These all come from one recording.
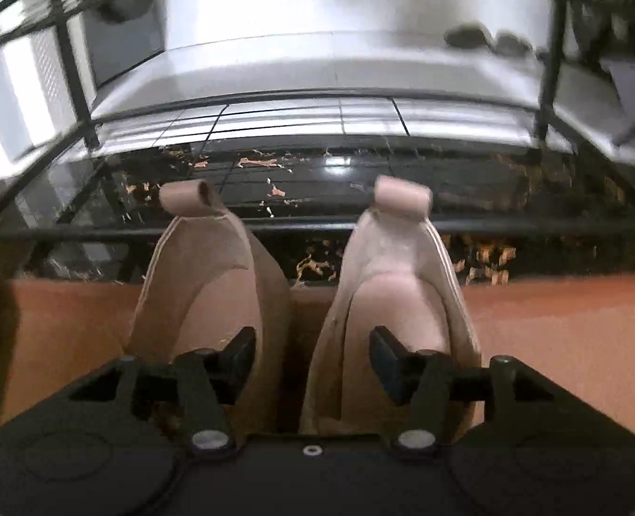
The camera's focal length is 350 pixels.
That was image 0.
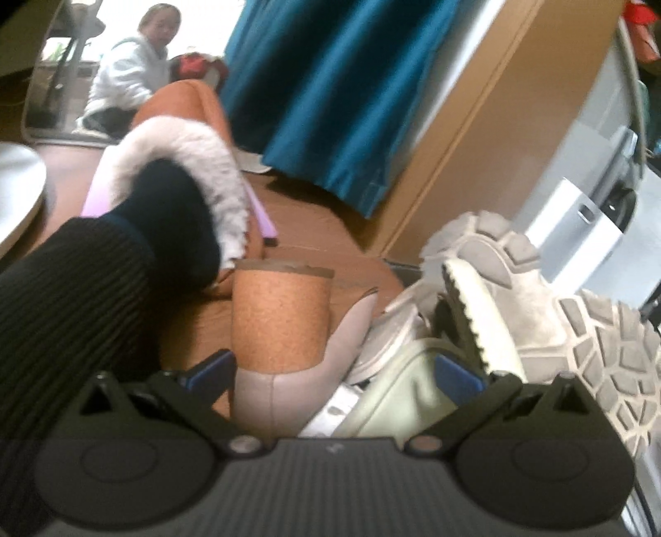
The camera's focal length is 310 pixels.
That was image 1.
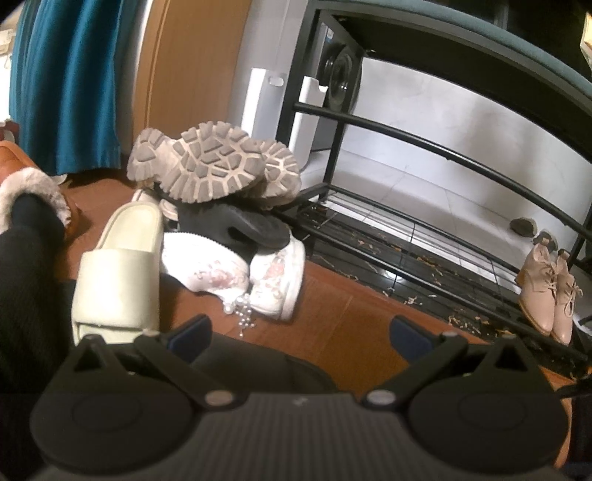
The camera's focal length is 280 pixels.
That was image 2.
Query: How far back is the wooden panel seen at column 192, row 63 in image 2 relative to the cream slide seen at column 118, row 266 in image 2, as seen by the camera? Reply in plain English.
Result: About 310 mm.
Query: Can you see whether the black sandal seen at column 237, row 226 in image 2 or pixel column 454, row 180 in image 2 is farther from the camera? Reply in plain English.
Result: Pixel column 454, row 180 in image 2.
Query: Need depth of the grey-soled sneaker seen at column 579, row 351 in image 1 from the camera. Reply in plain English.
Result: The depth is 150 mm.
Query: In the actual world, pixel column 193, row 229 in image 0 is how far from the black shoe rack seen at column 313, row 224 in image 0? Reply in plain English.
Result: ~109 mm
